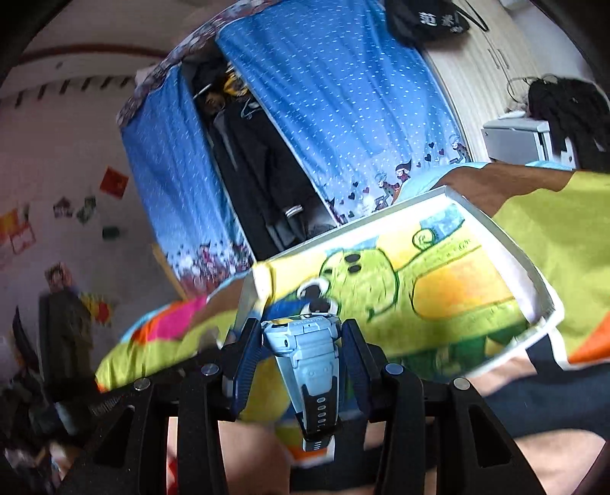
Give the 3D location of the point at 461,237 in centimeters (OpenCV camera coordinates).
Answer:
(20.6, -3.6, 24.9)

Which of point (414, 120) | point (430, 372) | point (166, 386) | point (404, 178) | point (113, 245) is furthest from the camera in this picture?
point (113, 245)

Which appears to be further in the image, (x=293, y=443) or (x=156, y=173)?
(x=156, y=173)

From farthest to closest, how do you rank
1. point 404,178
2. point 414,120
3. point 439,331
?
1. point 404,178
2. point 414,120
3. point 439,331

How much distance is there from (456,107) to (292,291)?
37.36 inches

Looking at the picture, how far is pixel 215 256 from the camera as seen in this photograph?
46.55 inches

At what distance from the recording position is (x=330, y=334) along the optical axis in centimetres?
9.6

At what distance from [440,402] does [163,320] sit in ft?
2.43

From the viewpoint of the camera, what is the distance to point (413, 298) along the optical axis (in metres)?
0.24

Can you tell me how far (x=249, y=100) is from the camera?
0.87 metres

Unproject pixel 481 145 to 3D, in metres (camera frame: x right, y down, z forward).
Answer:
(0.735, -0.488, 0.648)

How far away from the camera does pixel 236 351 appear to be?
0.08 m

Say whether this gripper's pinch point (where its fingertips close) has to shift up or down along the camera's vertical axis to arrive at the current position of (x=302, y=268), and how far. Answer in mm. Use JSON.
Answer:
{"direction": "up", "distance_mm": 32}

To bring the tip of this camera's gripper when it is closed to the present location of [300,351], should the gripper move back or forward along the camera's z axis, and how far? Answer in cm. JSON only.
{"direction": "back", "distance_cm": 3.5}

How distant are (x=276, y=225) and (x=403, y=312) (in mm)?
923

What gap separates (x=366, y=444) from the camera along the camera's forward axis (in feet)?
0.52

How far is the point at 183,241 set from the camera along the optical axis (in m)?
1.22

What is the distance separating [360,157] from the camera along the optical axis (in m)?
0.81

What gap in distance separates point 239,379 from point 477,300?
234 mm

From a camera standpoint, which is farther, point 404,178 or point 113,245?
point 113,245

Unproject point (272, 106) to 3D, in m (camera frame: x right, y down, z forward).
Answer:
(-0.113, -0.621, 0.762)

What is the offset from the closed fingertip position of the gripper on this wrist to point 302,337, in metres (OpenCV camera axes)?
(0.000, -0.006, -0.034)

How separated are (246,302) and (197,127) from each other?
931 millimetres

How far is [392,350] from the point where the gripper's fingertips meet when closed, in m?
0.13

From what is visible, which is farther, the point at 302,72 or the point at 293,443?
the point at 302,72

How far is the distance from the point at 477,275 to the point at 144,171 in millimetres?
1506

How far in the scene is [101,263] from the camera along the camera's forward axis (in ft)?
5.28
